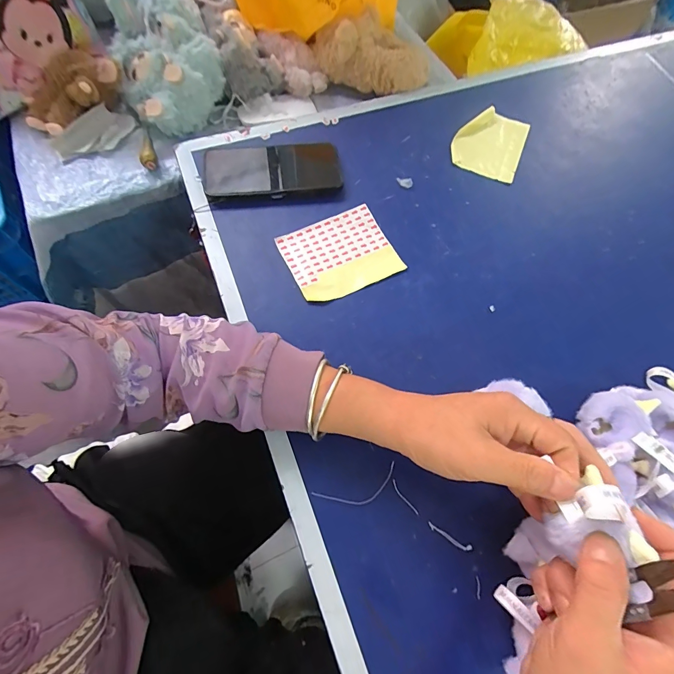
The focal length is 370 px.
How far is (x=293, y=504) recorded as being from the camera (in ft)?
1.049

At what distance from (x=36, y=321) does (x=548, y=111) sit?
66.5 cm

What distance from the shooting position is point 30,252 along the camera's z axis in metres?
0.484

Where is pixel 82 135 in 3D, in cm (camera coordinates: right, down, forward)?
(-32.5, -25.8, 46.9)

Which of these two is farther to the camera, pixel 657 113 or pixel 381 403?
pixel 657 113

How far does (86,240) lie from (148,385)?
1.046 ft

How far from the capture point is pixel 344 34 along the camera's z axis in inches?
19.98

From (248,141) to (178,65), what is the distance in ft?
0.384

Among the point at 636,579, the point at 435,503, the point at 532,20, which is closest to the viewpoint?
the point at 636,579

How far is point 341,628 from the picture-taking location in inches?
11.21

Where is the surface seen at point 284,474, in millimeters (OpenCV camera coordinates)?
(-47, 123, 326)

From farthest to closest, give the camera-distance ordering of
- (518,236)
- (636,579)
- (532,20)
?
(532,20), (518,236), (636,579)

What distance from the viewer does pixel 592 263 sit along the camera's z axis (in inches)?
17.09

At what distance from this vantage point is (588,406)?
1.100 ft

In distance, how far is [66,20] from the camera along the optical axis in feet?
1.486

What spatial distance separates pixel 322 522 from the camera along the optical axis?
31.3 centimetres

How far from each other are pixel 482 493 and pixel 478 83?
0.550 metres

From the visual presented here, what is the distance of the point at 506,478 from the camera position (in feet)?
0.745

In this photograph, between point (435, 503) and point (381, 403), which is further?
point (435, 503)

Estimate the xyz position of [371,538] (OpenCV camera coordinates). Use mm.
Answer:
(29, 170, 309)

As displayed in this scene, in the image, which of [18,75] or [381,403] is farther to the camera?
[18,75]

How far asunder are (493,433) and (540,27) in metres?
0.854

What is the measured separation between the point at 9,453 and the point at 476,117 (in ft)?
2.000
